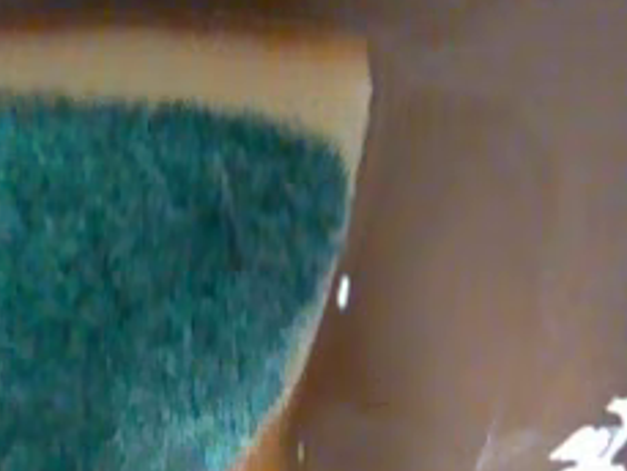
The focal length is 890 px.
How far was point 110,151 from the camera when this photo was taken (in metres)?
0.064

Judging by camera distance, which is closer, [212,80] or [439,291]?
[212,80]

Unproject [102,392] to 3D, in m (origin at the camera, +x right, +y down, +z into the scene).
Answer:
(-0.017, 0.013, 0.071)

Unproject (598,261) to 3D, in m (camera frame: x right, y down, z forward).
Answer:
(0.029, 0.003, 0.096)

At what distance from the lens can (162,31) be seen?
8.6 cm

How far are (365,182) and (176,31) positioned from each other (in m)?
0.024

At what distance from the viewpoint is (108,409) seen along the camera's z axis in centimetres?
7.1

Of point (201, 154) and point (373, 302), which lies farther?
point (373, 302)

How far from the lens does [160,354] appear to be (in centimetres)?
7.0

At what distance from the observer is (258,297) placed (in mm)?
69

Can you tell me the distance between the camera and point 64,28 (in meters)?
0.086

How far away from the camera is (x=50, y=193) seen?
6.5 cm

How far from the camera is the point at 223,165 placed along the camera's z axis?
0.215 feet

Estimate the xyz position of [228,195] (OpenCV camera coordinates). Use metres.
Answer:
(-0.006, -0.003, 0.066)

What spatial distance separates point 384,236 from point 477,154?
1.2 centimetres

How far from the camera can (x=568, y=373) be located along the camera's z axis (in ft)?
0.328

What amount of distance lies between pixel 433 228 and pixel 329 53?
0.068 feet

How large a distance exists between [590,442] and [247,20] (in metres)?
0.060

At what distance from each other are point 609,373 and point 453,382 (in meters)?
0.016

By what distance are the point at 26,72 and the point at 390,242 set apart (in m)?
0.042

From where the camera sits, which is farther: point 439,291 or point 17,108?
point 439,291
